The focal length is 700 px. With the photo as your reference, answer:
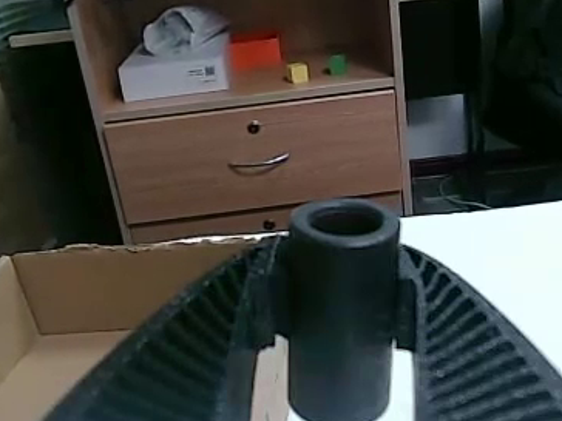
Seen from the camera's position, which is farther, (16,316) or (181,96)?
(181,96)

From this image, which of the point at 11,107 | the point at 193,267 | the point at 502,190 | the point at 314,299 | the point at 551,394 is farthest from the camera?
the point at 502,190

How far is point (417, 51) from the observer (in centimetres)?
144.5

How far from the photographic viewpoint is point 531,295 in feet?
1.112

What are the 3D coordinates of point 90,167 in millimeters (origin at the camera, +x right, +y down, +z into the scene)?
(-375, -87, 1425)

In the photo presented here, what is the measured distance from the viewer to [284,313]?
0.449 ft

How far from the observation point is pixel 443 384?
0.323 feet

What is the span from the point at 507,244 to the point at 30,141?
40.43 inches

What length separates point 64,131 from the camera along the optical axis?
1.361 m

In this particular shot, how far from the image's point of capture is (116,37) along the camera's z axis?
104.6cm

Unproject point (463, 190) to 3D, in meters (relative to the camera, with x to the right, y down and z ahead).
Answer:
(0.407, -0.043, 1.531)

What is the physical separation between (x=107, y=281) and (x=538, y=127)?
3.731 feet

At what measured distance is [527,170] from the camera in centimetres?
153.2

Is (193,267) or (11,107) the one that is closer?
(193,267)

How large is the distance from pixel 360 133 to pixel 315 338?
868 millimetres

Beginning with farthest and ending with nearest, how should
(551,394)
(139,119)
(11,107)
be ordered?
(11,107), (139,119), (551,394)

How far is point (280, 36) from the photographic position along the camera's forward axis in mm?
1167

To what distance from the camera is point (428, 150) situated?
5.205 feet

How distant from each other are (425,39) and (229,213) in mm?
655

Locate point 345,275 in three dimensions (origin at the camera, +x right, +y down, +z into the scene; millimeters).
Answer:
(12, 12, 127)

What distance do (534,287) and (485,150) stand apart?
1248mm

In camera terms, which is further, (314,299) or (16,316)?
(16,316)

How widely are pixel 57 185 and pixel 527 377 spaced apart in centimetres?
130.2
